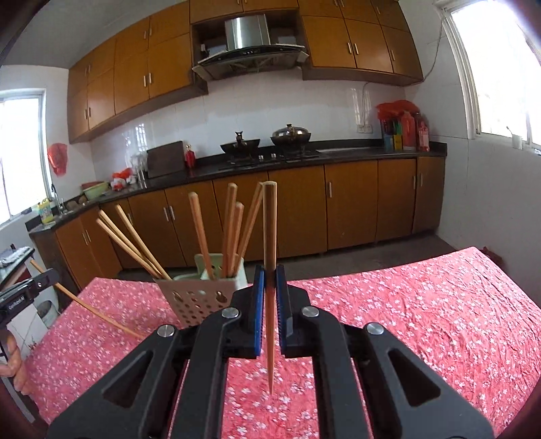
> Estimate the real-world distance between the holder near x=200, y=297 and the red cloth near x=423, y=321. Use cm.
37.8 centimeters
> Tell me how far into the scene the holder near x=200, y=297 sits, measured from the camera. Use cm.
26.9 centimeters
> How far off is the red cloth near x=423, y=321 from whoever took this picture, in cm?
26.3 centimeters
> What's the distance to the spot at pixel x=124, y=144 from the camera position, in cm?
173.8 centimeters
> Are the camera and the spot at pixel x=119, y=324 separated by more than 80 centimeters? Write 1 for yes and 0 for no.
0
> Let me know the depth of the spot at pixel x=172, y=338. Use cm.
6.2 centimeters
